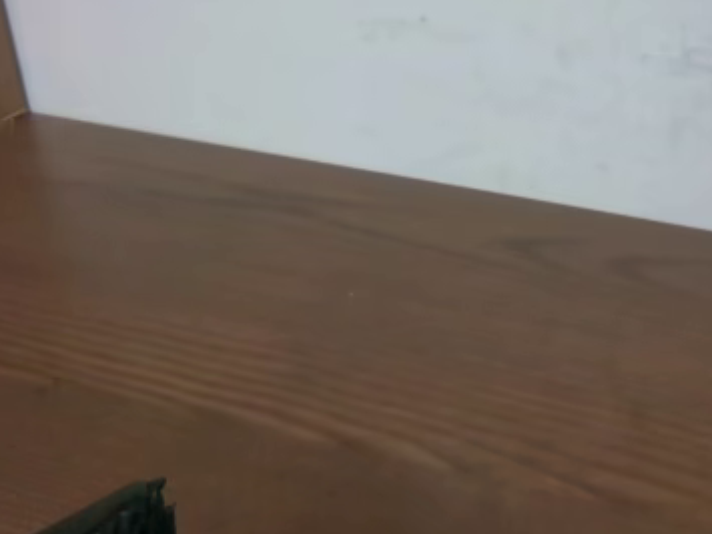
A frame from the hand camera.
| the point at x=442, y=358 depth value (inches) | 15.5 |
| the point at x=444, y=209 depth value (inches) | 22.8 |
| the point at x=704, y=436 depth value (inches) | 13.1 |
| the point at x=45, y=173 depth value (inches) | 24.2 |
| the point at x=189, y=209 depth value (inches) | 22.1 |
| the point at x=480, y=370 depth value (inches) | 15.1 |
